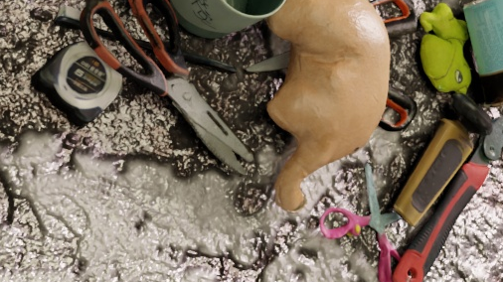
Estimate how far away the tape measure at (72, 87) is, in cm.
80.3
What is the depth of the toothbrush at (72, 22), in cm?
85.5
